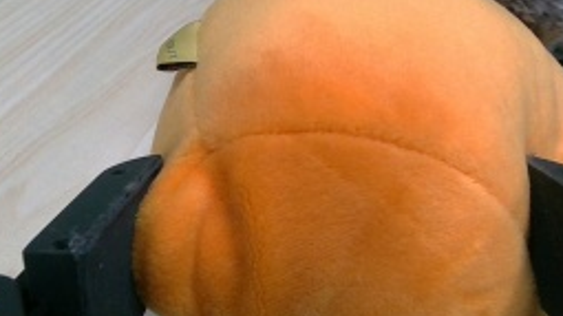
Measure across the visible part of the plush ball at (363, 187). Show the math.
Real span ≈ 6.1 cm
Edge pixels: (165, 167), (529, 204)
Span in pixels = √((529 − 165)² + (204 − 167)²) = 366 px
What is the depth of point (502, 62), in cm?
8.2
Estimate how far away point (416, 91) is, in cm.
7.1
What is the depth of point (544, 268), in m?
0.079
